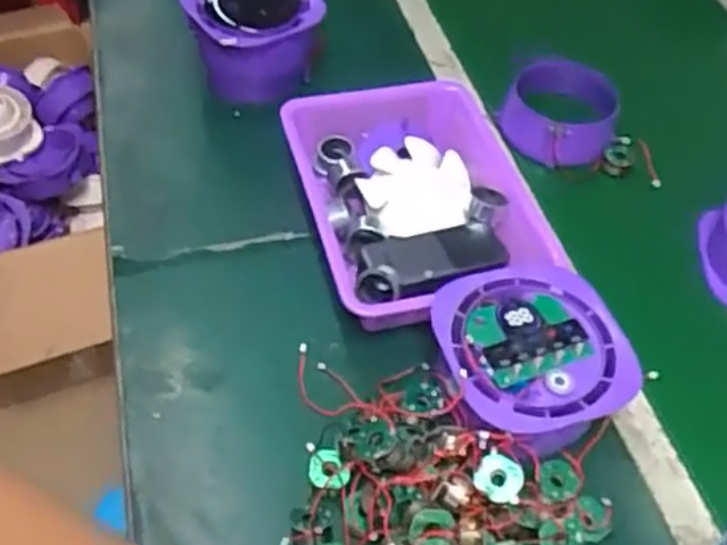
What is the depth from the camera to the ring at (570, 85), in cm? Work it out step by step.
Edge pixels: (497, 111), (618, 111)
Actual span parallel to the image plane ≈ 13.5 cm
Span in the image = 618 - 497 = 121 px
Focal length ≈ 800 px
Depth = focal length · actual span / span in the image = 800 · 13.5 / 121 = 89.3 cm
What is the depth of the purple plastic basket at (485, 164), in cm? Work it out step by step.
Edge pixels: (344, 91), (421, 322)
Actual span parallel to the image plane ≈ 23.3 cm
Span in the image = √((421 - 344)² + (322 - 91)²) = 243 px
Depth = focal length · actual span / span in the image = 800 · 23.3 / 243 = 76.7 cm
